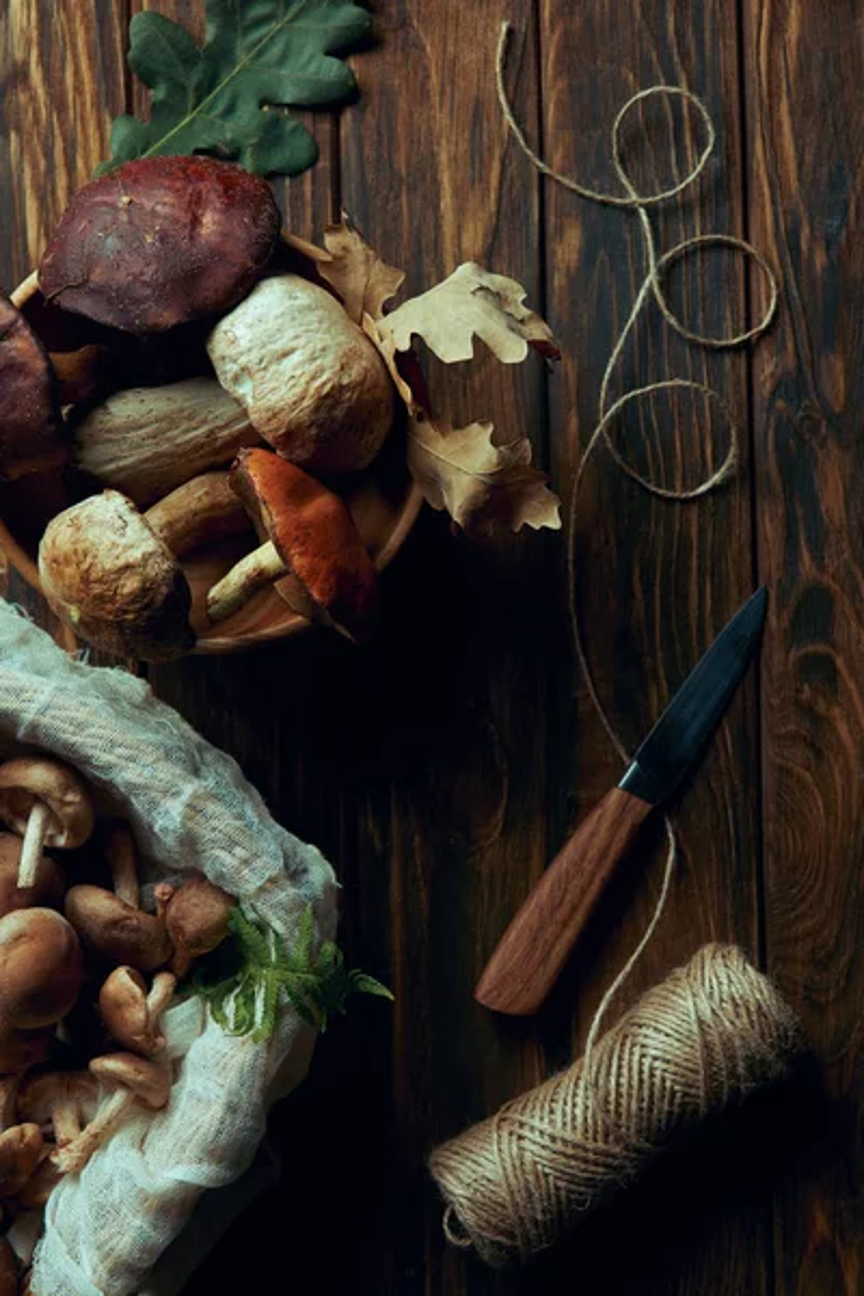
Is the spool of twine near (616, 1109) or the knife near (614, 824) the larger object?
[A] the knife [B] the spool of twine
A
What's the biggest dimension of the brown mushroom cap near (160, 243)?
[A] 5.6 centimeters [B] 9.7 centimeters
B
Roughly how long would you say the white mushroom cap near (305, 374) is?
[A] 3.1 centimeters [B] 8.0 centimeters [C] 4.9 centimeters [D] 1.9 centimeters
B
